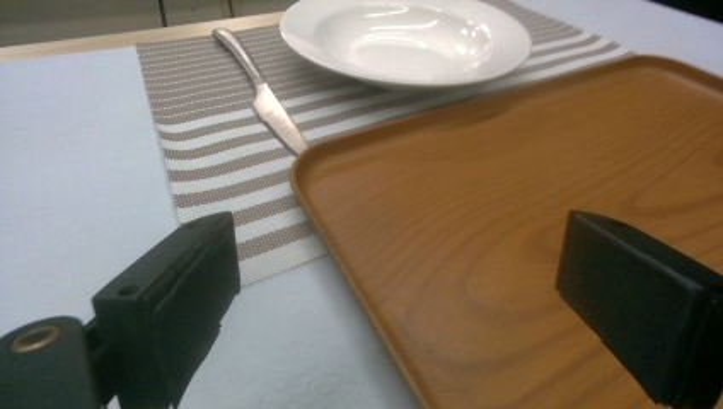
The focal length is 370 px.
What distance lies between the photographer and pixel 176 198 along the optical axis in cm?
20.7

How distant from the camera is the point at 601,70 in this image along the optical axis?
329 millimetres

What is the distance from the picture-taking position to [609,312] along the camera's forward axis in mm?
79

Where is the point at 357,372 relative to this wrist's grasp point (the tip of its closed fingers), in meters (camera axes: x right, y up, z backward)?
(-0.011, -0.061, -0.037)

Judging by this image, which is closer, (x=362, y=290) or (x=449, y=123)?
(x=362, y=290)

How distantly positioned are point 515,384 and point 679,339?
0.097 meters

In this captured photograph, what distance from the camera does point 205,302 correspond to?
0.251 feet

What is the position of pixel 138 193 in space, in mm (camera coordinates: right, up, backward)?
(-126, 6, -208)

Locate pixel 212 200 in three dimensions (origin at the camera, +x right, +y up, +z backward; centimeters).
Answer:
(-8.4, 0.3, -20.8)

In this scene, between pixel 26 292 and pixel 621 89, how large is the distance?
1.408 feet

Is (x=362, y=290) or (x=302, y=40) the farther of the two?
(x=302, y=40)

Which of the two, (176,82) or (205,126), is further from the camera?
(176,82)

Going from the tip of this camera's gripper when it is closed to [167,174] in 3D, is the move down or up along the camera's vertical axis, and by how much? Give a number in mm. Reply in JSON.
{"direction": "up", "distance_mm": 26}

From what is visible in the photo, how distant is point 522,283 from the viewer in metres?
0.178

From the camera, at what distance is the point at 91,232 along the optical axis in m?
0.187

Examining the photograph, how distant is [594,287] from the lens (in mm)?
83

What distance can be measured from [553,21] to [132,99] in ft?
1.492

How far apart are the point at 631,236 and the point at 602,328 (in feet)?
0.069

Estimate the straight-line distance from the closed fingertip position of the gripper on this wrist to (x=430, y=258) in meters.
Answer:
0.079

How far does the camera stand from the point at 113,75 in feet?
0.991

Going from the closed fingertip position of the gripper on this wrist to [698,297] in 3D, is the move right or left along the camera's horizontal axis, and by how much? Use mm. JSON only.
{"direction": "right", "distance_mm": 46}

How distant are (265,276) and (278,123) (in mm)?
126

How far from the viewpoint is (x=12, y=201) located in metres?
0.199

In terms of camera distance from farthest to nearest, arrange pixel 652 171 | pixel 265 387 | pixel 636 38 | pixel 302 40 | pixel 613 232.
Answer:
pixel 636 38 > pixel 302 40 > pixel 652 171 > pixel 265 387 > pixel 613 232

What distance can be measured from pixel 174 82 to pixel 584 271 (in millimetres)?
316

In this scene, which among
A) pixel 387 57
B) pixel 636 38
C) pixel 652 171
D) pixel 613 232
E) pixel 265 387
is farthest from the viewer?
pixel 636 38

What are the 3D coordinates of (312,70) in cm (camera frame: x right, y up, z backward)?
(-4.3, 11.7, -32.3)
